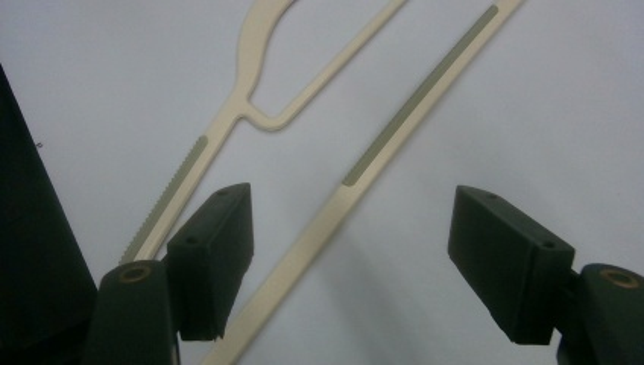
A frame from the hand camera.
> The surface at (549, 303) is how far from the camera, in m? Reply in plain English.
Looks like 0.069 meters.
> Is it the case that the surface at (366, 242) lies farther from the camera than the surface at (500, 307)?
yes
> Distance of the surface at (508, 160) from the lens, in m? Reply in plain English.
0.180 meters or so.
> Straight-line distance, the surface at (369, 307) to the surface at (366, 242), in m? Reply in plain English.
I get 0.031 meters.
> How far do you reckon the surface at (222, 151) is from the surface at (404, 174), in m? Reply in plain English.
Somewhere around 0.097 meters.
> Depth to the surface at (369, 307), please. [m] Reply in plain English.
Roughly 0.155 meters from the viewpoint.
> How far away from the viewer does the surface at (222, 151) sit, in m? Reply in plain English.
0.174 meters from the camera.
